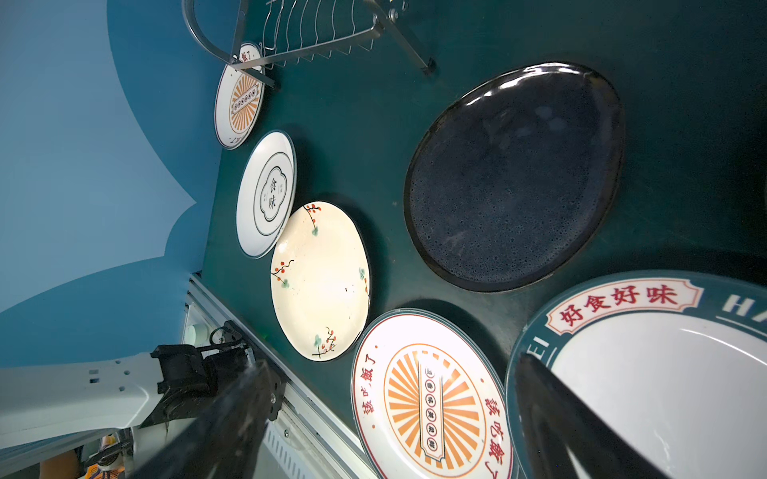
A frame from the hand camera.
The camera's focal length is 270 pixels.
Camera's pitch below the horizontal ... 54°
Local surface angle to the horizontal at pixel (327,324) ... 5°
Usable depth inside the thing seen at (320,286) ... 1.2 centimetres
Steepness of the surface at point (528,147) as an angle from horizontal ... 2°
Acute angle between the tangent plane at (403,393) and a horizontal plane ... 1°
